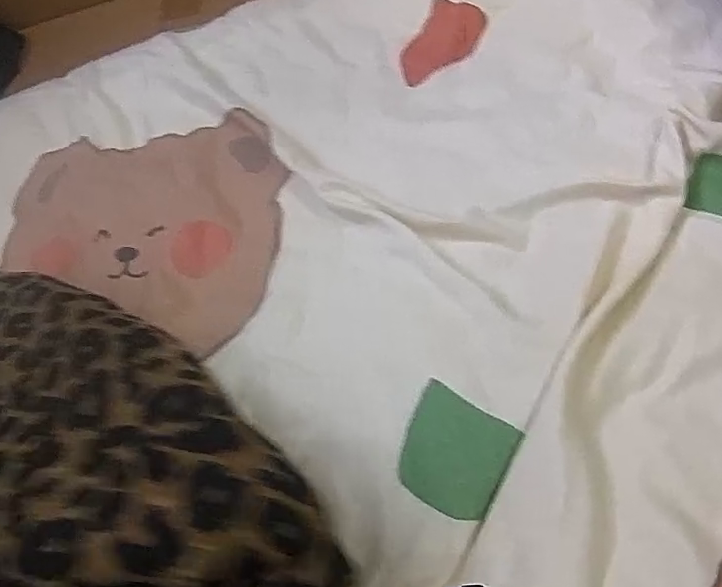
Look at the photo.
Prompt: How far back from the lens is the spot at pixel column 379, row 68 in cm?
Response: Approximately 44.4 cm.

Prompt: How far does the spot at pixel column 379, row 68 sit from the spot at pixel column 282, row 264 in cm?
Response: The distance is about 14.1 cm.

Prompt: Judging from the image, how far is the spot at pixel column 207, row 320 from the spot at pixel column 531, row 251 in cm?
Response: 17.5 cm or so.

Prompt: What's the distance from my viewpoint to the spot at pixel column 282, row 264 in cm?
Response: Roughly 40.0 cm from the viewpoint.

